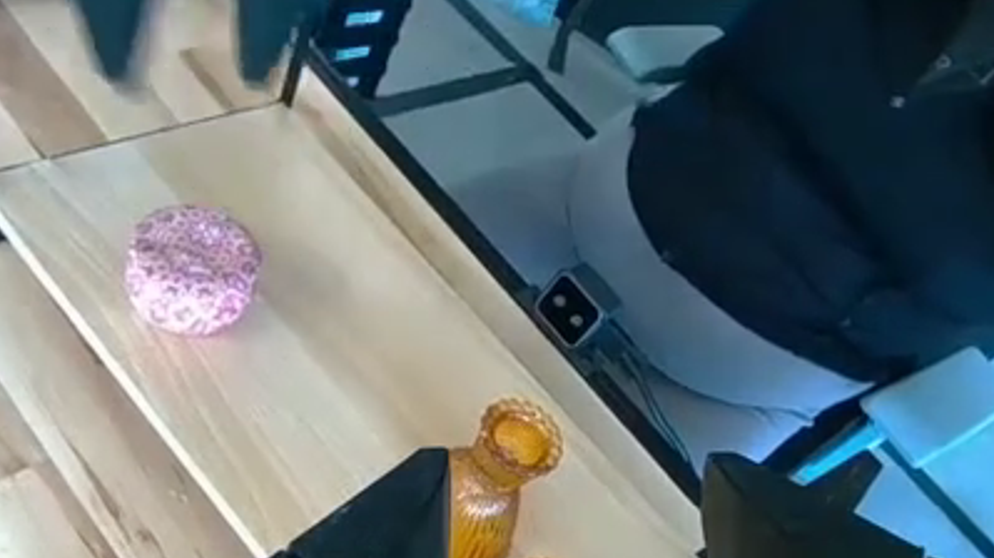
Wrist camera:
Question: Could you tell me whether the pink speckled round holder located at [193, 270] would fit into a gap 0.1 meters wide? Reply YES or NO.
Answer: YES

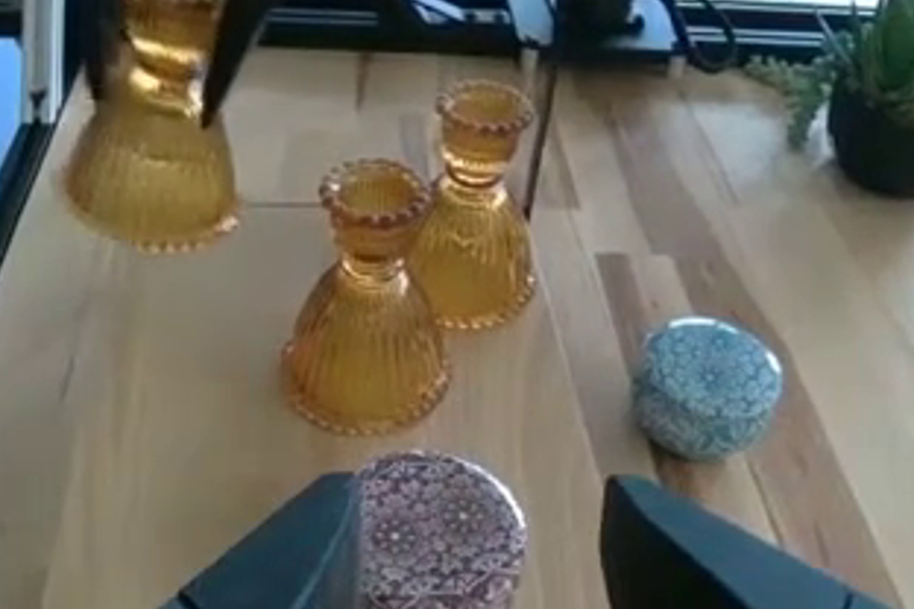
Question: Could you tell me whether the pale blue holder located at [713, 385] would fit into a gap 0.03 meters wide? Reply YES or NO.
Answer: NO

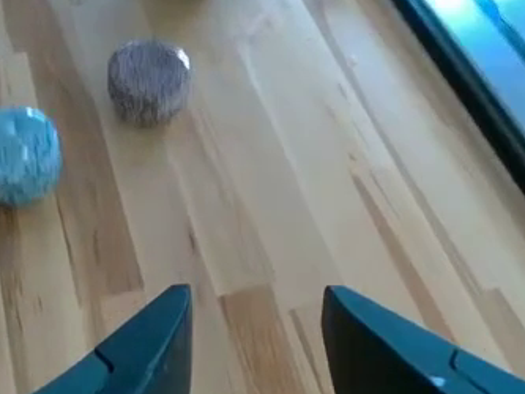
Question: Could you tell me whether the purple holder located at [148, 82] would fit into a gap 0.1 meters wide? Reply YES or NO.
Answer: YES

